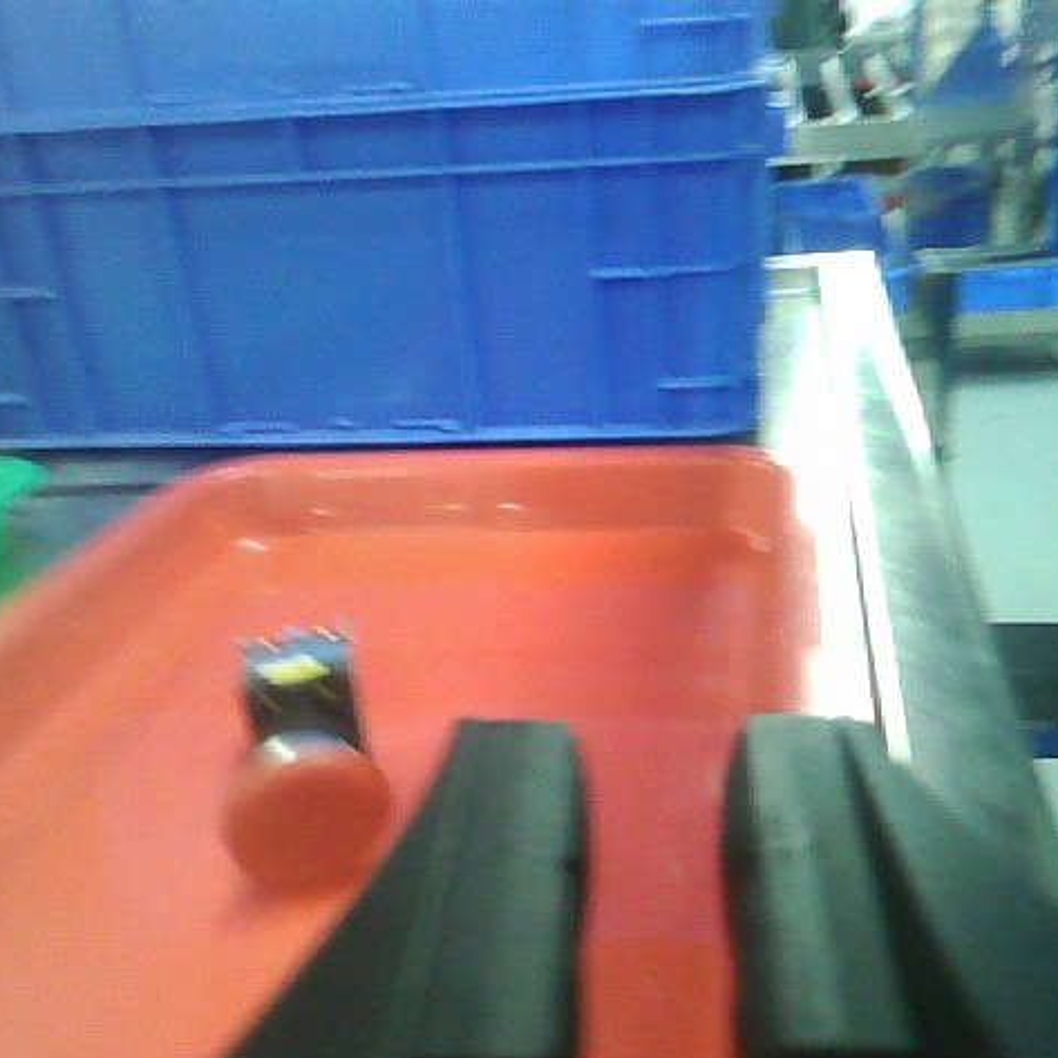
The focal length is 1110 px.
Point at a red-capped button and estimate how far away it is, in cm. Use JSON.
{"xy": [303, 759], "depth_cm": 25.9}
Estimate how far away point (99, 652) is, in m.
0.361
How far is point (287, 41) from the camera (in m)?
0.480
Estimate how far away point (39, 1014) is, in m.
0.239
